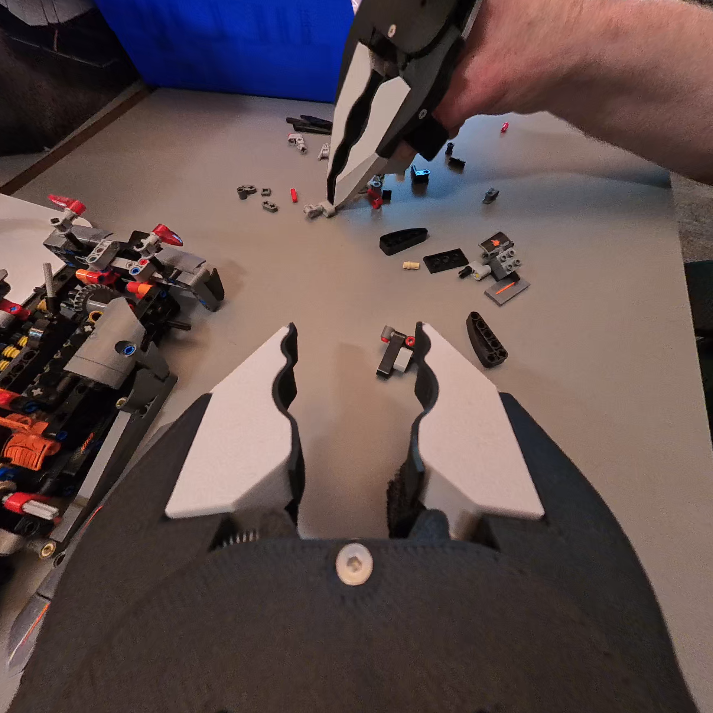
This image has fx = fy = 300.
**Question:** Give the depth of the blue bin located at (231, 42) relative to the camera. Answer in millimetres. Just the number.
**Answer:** 320

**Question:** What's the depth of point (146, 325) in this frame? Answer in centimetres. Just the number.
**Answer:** 19.2

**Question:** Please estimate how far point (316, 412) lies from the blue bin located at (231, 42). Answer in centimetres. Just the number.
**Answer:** 41.0

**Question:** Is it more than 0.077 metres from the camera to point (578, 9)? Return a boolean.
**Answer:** True

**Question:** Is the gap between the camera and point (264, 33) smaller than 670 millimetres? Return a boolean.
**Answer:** True

